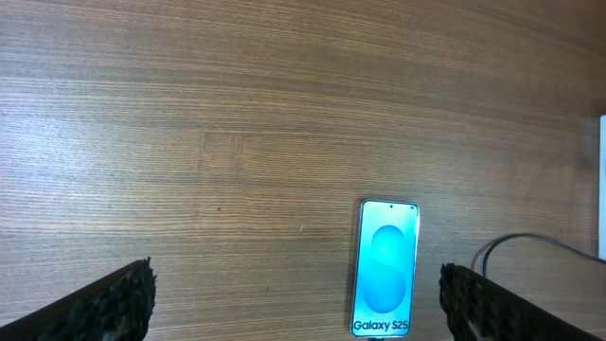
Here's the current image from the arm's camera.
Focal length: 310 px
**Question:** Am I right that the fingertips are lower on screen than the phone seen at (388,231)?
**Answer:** yes

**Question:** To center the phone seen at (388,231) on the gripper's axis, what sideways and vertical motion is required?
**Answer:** right by 93 mm, down by 134 mm

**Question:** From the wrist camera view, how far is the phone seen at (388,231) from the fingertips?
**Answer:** 260 mm

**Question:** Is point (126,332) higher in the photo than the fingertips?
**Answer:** no

